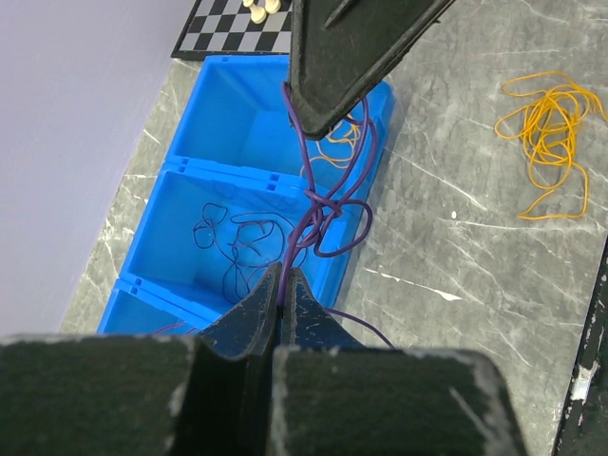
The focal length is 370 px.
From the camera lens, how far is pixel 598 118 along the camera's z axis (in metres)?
0.364

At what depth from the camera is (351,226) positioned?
1.338 feet

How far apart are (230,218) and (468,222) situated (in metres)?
0.310

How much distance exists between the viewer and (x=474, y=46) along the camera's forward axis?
441 mm

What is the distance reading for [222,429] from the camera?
0.164ft

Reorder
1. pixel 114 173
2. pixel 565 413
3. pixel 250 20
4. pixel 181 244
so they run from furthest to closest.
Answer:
pixel 114 173
pixel 250 20
pixel 181 244
pixel 565 413

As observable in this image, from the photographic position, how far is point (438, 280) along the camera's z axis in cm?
39.0

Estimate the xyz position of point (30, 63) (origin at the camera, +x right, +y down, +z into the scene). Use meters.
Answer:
(-0.389, -0.239, 0.526)

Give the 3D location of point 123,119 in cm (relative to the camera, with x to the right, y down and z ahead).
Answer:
(-31.8, -19.8, 65.6)

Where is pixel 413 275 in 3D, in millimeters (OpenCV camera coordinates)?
(120, 49, 402)

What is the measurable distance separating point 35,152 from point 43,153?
0.010m

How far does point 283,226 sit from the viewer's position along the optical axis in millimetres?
488

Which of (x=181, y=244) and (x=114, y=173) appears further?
(x=114, y=173)

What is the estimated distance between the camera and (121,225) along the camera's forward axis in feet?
2.109

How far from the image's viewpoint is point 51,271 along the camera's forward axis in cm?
61.9

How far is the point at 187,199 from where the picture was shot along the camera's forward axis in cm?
49.2

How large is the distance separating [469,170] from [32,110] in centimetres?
60.8

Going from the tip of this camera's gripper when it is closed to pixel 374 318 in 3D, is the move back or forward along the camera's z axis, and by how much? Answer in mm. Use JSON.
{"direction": "forward", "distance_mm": 259}

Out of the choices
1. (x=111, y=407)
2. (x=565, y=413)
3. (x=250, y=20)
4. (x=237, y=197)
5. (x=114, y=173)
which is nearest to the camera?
(x=111, y=407)

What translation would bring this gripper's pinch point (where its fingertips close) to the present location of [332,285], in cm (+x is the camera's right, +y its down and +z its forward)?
(3.8, 4.2, 25.4)

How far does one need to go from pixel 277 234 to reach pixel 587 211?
334mm

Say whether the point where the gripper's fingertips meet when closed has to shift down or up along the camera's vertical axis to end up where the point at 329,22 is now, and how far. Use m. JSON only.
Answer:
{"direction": "up", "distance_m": 0.085}

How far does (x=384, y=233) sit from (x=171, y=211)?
26.7cm

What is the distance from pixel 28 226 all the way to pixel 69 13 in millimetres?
329

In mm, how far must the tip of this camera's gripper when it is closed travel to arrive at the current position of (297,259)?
319

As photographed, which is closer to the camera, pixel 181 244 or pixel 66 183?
pixel 181 244

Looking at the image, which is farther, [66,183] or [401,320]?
[66,183]
